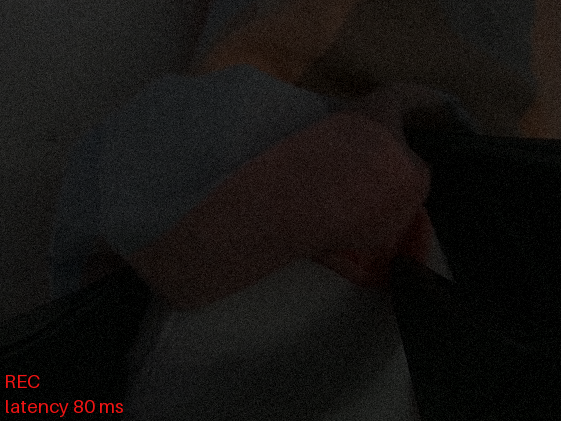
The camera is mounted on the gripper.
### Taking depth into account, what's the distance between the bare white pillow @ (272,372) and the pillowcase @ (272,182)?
0.061 meters

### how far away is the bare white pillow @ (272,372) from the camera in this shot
0.130 meters

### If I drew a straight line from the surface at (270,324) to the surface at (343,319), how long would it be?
0.025 meters

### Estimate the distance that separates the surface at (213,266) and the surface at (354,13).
0.099 meters

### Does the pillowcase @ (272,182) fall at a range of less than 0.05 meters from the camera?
no

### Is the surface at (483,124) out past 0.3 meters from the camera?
no

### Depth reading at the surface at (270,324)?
0.125 meters

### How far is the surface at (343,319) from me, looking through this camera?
0.136 meters

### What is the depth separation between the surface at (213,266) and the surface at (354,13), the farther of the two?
0.039 meters

